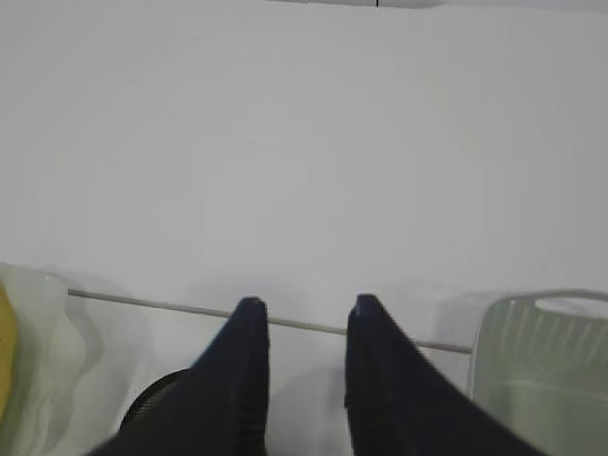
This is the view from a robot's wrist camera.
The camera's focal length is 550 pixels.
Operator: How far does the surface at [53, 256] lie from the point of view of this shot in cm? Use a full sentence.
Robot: The estimated depth of the surface at [53, 256] from the camera is 55.4 cm.
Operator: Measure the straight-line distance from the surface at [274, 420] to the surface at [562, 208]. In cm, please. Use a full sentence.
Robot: Between the surface at [274, 420] and the surface at [562, 208], the distance is 34.4 cm.
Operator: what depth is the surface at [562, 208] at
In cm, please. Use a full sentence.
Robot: The surface at [562, 208] sits 55.1 cm from the camera.
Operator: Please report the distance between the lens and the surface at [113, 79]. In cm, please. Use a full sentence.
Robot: In this image, the depth of the surface at [113, 79] is roughly 74.9 cm.
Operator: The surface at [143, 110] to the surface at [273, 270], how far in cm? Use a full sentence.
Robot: A string stretched from the surface at [143, 110] to the surface at [273, 270] would measure 31.3 cm.
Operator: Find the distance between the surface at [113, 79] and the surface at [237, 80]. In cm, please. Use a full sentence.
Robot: distance from the surface at [113, 79] to the surface at [237, 80] is roughly 16.9 cm
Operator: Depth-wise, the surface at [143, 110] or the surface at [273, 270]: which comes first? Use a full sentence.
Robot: Between the surface at [143, 110] and the surface at [273, 270], the one that comes first in depth is the surface at [273, 270].
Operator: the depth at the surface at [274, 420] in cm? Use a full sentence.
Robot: The surface at [274, 420] appears at a camera distance of 43.2 cm.
